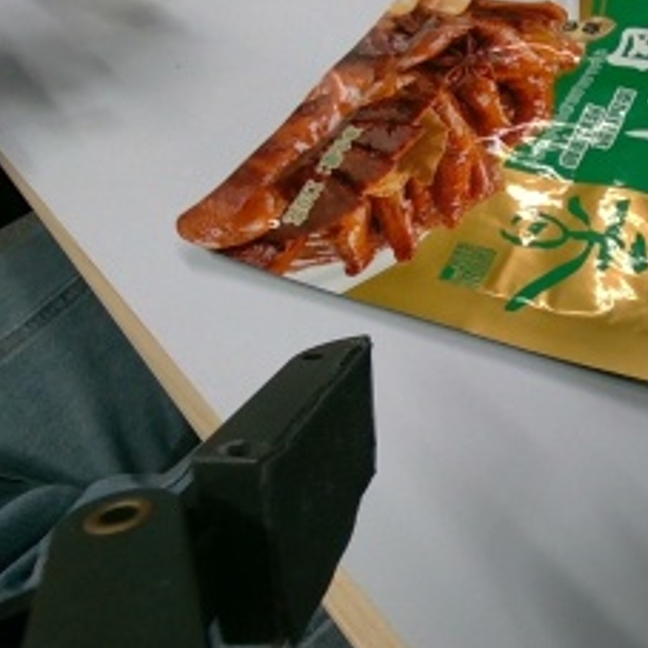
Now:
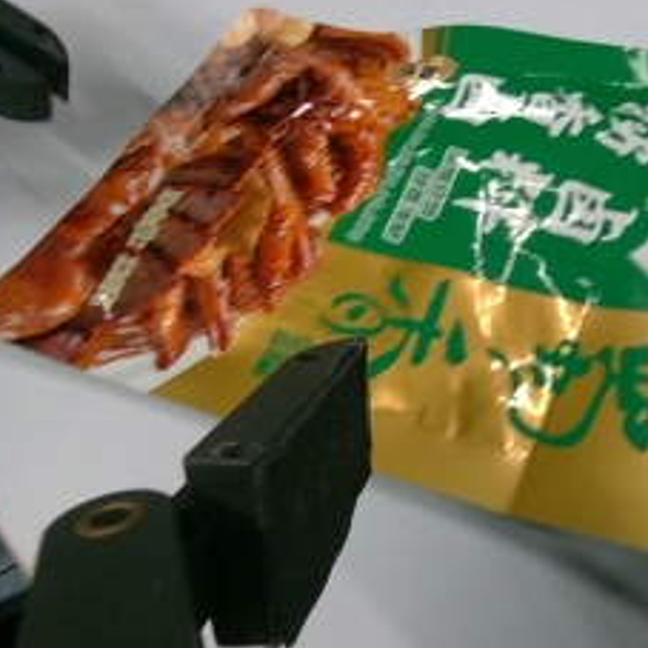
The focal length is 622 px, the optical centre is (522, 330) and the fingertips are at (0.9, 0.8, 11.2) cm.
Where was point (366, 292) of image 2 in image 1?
[546, 210]
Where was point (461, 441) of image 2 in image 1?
out of view
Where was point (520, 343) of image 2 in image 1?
out of view
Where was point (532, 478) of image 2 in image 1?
out of view
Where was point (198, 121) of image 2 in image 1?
[370, 75]
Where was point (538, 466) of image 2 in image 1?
out of view
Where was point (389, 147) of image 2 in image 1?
[558, 89]
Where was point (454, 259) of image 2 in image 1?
[630, 182]
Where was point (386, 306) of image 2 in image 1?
[566, 222]
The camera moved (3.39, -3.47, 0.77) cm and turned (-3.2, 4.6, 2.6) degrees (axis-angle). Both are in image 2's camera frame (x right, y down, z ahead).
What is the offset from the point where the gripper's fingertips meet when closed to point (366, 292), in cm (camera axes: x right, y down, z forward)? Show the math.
Match in image 1: (546, 210)
Lens distortion: small
Corrected for the turn = (546, 210) rotated by (3.2, -4.6, -2.6) degrees = (490, 174)
Parallax in x = 490 - 366 = 124 px
Pixels from centre = 490 - 522 = -32 px
Depth = (focal length * move right - pixels from centre * move ahead) / parallax = (622 * 3.39 - (-32) * 0.77) / 124 = (2108.58 - (-24.64)) / 124 = 2133.22 / 124 = 17.2 cm
Right of the camera = (x - centre x) * depth / focal length = (366 - 522) * 17.2 / 622 = -4.3 cm
Down from the camera = (y - centre y) * depth / focal length = (292 - 330) * 17.2 / 622 = -1.1 cm
Offset = (right, down, depth) - fingertips = (-4.3, -1.1, 17.2) - (0.9, 0.8, 11.2) = (-5.2, -1.9, 6.0) cm
Between the fingers? no
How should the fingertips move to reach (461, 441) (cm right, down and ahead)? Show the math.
Match in image 1: out of view, so can't triangulate
Depth by eye: about 14.6 cm
Right of the camera = (x - centre x) * depth / focal length = (461 - 522) * 14.6 / 622 = -1.4 cm
Down from the camera = (y - centre y) * depth / focal length = (441 - 330) * 14.6 / 622 = 2.6 cm
Offset = (right, down, depth) - fingertips = (-1.4, 2.6, 14.6) - (0.9, 0.8, 11.2) = (-2.3, 1.8, 3.4) cm
Between the fingers? no
